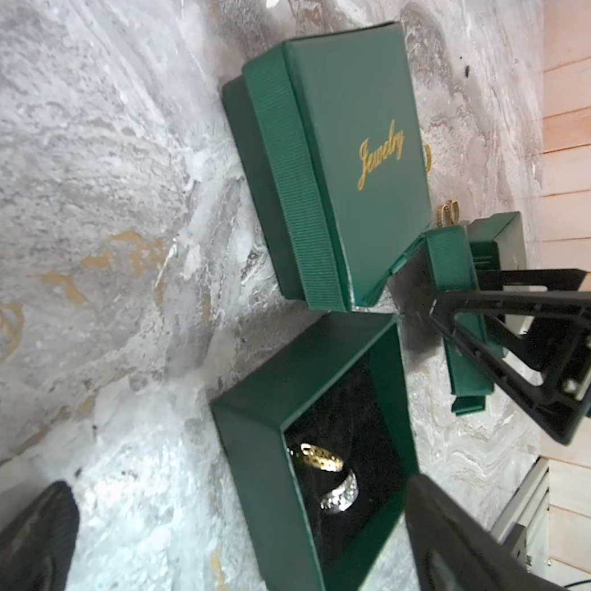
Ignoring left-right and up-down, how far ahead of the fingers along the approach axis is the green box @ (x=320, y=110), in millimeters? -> 64
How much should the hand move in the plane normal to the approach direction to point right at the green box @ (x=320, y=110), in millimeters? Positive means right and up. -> +25, +77
